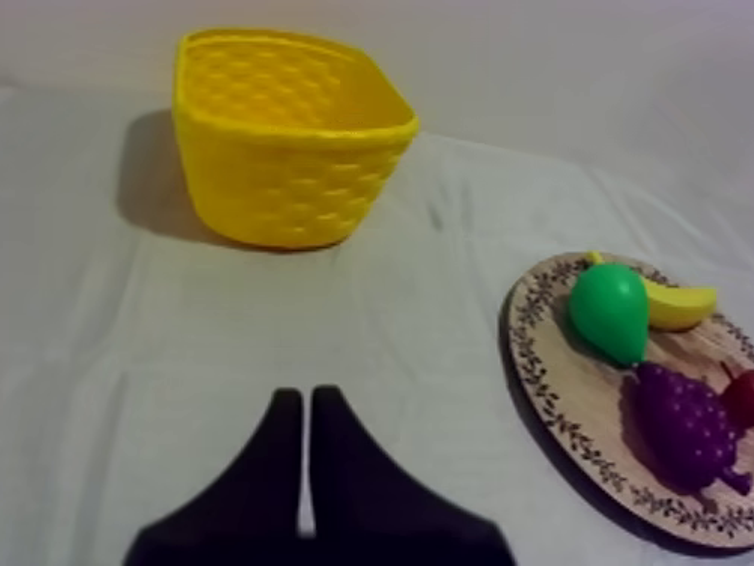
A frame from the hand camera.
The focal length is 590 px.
In the camera view, which way is the yellow basket at pixel [310, 173] from the round wooden board at pixel [578, 387]: left or right?
left
To reach the round wooden board at pixel [578, 387] in this image, which way should the yellow basket at pixel [310, 173] go vertically?
down
Check this for me: is the yellow basket at pixel [310, 173] wider than 9 in? Reply YES or NO.
NO
